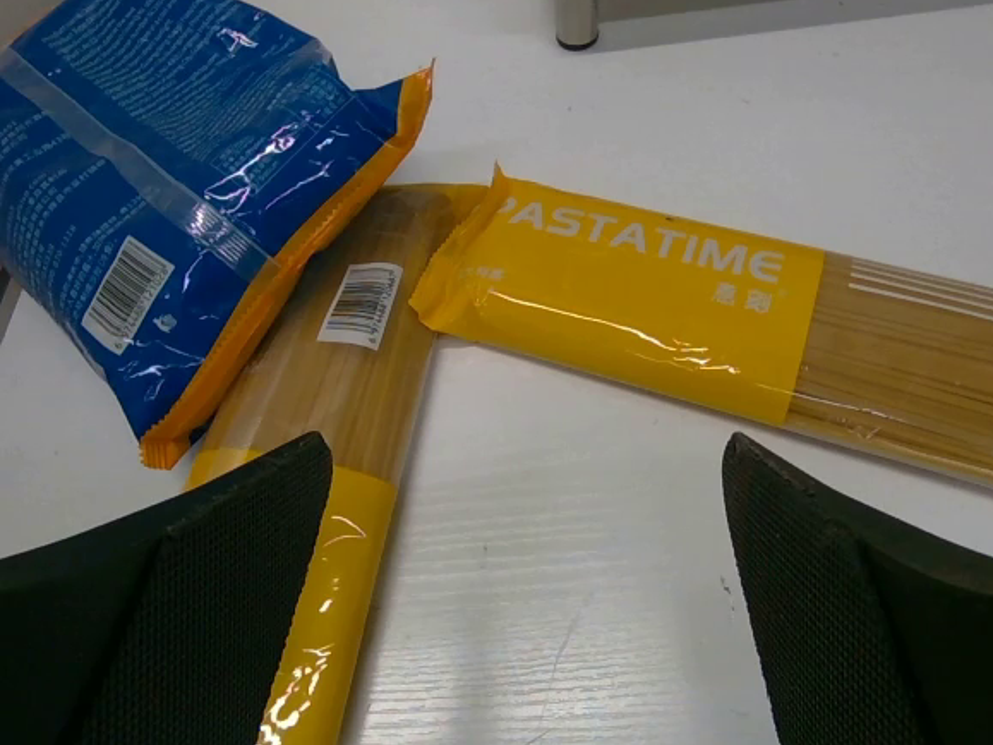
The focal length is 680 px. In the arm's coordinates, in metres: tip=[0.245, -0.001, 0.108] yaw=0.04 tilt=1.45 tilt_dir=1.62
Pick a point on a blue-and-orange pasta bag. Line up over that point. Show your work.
Blue-and-orange pasta bag: at (189, 146)
Where the gripper would land: (551, 573)
Gap right in the image ≈ -0.136 m
Gap up in the image ≈ 0.142 m
Image right, in the arm's axes = (cos(yaw), sin(yaw)) = (cos(0.04), sin(0.04)) = (0.999, 0.040)
Image up, in the arm's axes = (-sin(yaw), cos(yaw)) = (-0.040, 0.999)
Move = gap right × image right + gap up × image up = -0.136 × (0.999, 0.040) + 0.142 × (-0.040, 0.999) = (-0.142, 0.136) m
New position = tip + move = (0.245, -0.001) + (-0.142, 0.136) = (0.103, 0.135) m
Length of the move = √((-0.142)² + 0.136²) = 0.197 m
Lined up to begin with (within 0.02 m)? 0.197 ≥ 0.02, so no
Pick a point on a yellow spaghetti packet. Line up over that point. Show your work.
Yellow spaghetti packet: at (947, 376)
Where the gripper would land: (551, 573)
Gap right in the image ≈ 0.142 m
Gap up in the image ≈ 0.060 m
Image right, in the arm's axes = (cos(yaw), sin(yaw)) = (cos(0.04), sin(0.04)) = (0.999, 0.040)
Image up, in the arm's axes = (-sin(yaw), cos(yaw)) = (-0.040, 0.999)
Move = gap right × image right + gap up × image up = 0.142 × (0.999, 0.040) + 0.060 × (-0.040, 0.999) = (0.139, 0.066) m
New position = tip + move = (0.245, -0.001) + (0.139, 0.066) = (0.384, 0.065) m
Length of the move = √(0.139² + 0.066²) = 0.154 m
Lined up to begin with (within 0.02 m)? 0.154 ≥ 0.02, so no
